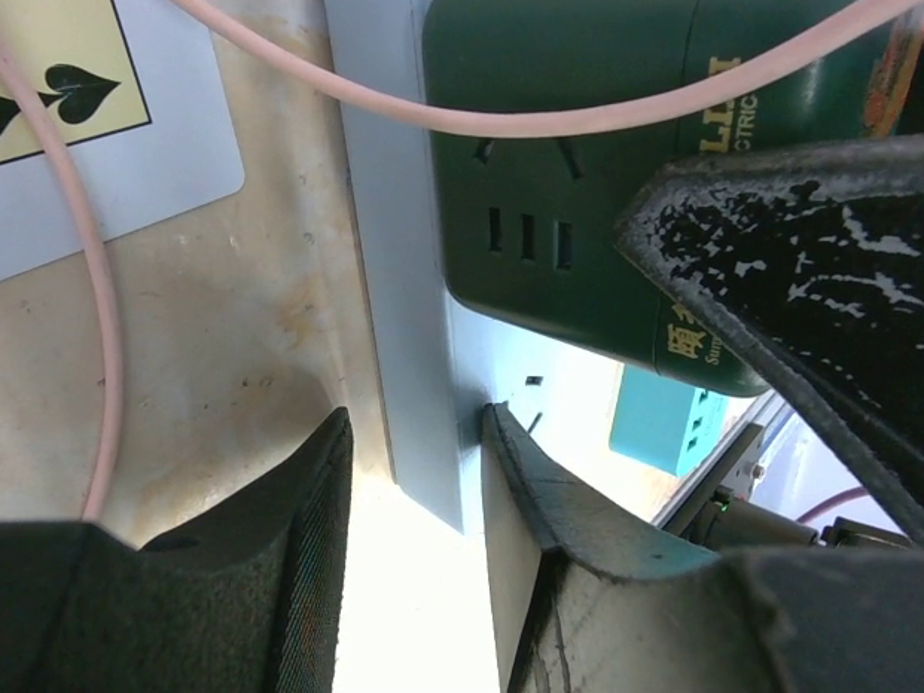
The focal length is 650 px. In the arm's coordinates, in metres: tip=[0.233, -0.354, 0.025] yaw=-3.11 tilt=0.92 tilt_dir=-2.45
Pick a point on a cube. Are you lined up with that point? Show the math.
Cube: at (610, 158)
Where the gripper would land if lowered straight down: (418, 419)
Gap right in the image ~ -0.012 m, ignoring height (the point only appears right of the landing spot because of the viewpoint)
Gap up in the image ~ 0.062 m
Image right, in the arm's axes = (cos(yaw), sin(yaw)) = (cos(-3.11), sin(-3.11)) = (-1.000, -0.032)
Image up, in the arm's axes = (-sin(yaw), cos(yaw)) = (0.032, -1.000)
Move = gap right * image right + gap up * image up = -0.012 * (-1.000, -0.032) + 0.062 * (0.032, -1.000) = (0.014, -0.062) m
New position = tip + move = (0.233, -0.354) + (0.014, -0.062) = (0.247, -0.416) m
Distance to move = sqrt(0.014**2 + (-0.062)**2) = 0.064 m
Lined up (within 0.02 m)? 0.064 >= 0.02, so no
